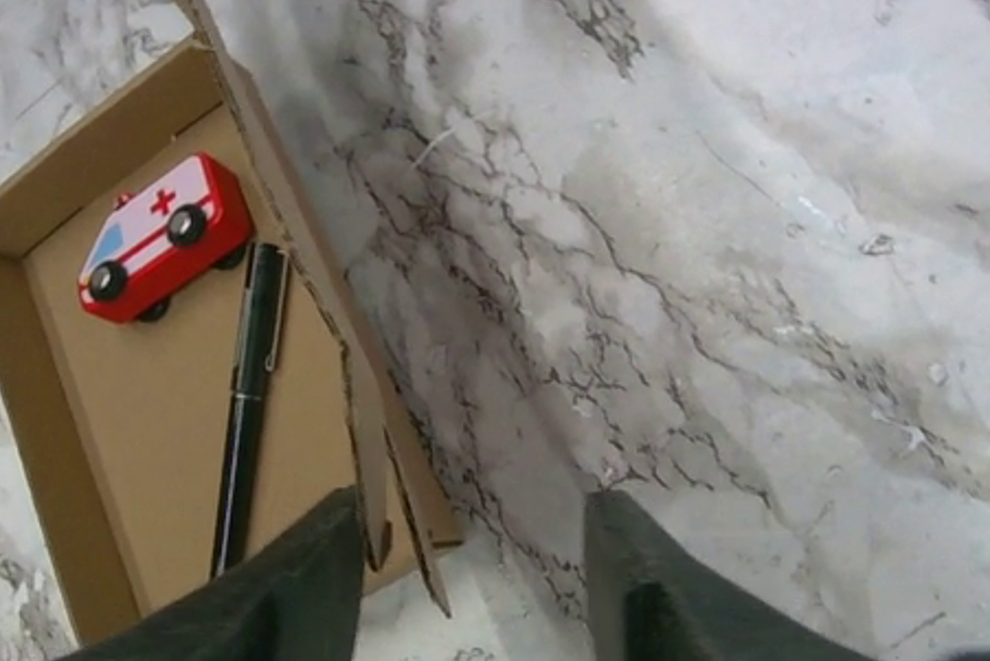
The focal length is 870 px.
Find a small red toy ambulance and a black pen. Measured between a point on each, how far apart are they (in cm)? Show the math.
Small red toy ambulance: pixel (185, 225), depth ~ 30.6 cm
Black pen: pixel (262, 301), depth ~ 31.0 cm
Gap across the image ~ 3.8 cm
Depth gap = 31.0 - 30.6 = 0.4 cm
Straight-line distance = sqrt(gap across the image**2 + depth gap**2) = sqrt(3.8**2 + 0.4**2) = 3.8 cm
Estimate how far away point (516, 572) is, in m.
0.27
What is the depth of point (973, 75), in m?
0.25
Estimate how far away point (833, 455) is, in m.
0.25
